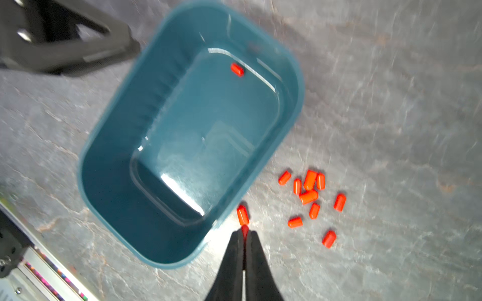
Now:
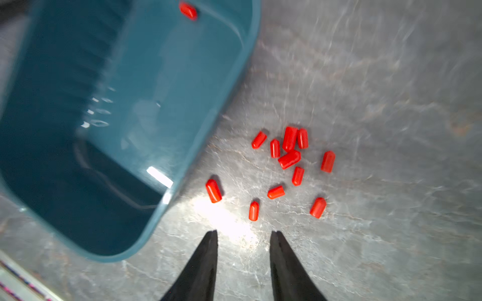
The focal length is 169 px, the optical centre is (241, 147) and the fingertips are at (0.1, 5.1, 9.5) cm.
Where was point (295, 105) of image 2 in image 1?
[316, 152]
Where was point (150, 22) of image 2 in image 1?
[205, 73]
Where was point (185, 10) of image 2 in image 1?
[234, 69]
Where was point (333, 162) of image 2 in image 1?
[344, 203]
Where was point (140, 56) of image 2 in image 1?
[193, 99]
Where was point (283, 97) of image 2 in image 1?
[306, 145]
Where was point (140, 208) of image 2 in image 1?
[182, 224]
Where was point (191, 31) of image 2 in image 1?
[237, 85]
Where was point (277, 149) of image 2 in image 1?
[299, 187]
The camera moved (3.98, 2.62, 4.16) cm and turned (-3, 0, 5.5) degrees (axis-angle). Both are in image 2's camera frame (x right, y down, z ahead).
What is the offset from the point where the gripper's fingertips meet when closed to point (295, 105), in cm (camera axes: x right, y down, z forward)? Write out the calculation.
Match in image 1: (316, 152)
Lens distortion: small, but non-square pixels can throw off triangulation
Depth ≈ 17.4 cm
Right of the camera ≈ 5.5 cm
Down from the camera ≈ -4.0 cm
Offset = (right, down, depth) - fingertips = (5.5, -4.0, 17.4) - (0.1, 5.1, 9.5) = (5.4, -9.1, 7.9) cm
Is that point where the fingertips would close? no
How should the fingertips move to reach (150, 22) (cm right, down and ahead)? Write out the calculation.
Match in image 1: (205, 73)
Lens distortion: small
Corrected for the turn = (205, 73) rotated by (3, 0, -5.5) degrees = (197, 66)
Shift in x = 197 - 150 = 47 px
Pixels from centre = 197 - 241 = -44 px
Depth = (focal length · move right - pixels from centre · move ahead) / shift = (169 · 3.98 - (-44) · 4.16) / 47 = (672.62 - (-183.04)) / 47 = 855.66 / 47 = 18.2 cm
Right of the camera ≈ -9.8 cm
Down from the camera ≈ -12.6 cm
Offset = (right, down, depth) - fingertips = (-9.8, -12.6, 18.2) - (0.1, 5.1, 9.5) = (-9.9, -17.7, 8.7) cm
Is that point where the fingertips would close? no
